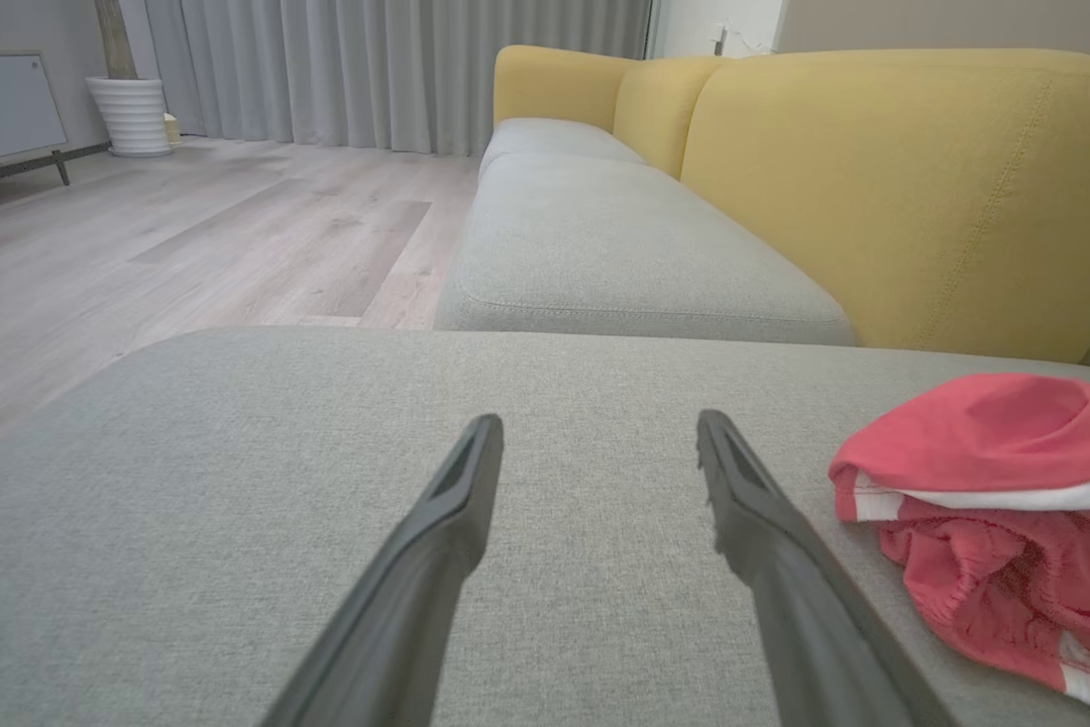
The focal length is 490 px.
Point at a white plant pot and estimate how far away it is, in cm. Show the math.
Location: (132, 104)
Opposite edges: (103, 120), (164, 110)
Size in pixels = √((164 − 103)² + (120 − 110)²) = 62 px
Actual size ≈ 28.9 cm
Distance = focal length × actual size ÷ size in pixels = 490 × 28.9 ÷ 62 = 228.4 cm
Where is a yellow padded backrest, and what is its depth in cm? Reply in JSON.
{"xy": [957, 178], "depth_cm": 57.6}
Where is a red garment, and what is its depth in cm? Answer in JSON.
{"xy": [1052, 533], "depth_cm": 19.1}
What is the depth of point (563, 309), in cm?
58.8
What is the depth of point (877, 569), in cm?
23.5
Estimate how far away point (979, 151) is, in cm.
55.4
